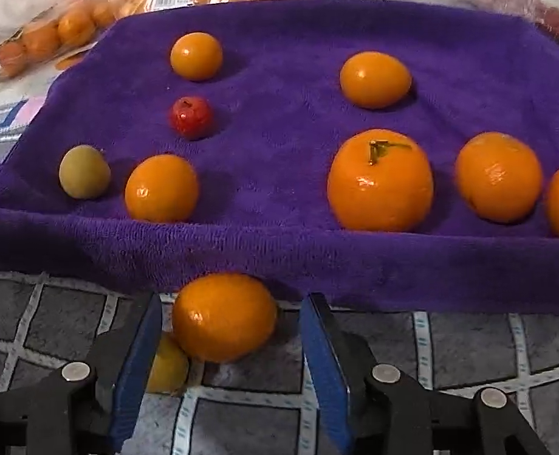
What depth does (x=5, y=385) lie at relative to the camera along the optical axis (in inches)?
4.72

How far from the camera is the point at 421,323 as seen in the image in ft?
0.438

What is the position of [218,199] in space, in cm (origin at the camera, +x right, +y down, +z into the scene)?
(-2.8, -1.3, 17.2)

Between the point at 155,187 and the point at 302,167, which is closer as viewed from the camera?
the point at 155,187

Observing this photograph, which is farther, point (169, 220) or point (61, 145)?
point (61, 145)

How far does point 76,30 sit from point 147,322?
35.4 cm

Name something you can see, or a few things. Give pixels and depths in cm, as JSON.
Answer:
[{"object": "grey checked cloth", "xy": [435, 365], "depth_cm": 12.3}, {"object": "purple towel", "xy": [284, 231], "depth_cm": 12.0}, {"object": "greenish-yellow fruit", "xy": [85, 172], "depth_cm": 16.5}, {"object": "red fruit", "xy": [190, 116], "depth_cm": 18.7}, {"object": "small yellow fruit", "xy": [167, 368], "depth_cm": 11.6}]

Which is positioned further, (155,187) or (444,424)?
(155,187)

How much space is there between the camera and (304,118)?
202 millimetres

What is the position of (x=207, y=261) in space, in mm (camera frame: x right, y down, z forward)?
(-25, 12, 127)

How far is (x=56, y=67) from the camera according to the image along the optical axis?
287 mm

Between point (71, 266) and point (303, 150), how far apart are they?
0.124 meters

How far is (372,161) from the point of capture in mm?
130

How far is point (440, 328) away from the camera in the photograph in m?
0.131

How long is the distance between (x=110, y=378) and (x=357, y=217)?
0.324 feet

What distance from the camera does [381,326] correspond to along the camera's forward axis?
13.6cm

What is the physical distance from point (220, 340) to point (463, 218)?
115mm

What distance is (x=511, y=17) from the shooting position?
0.686ft
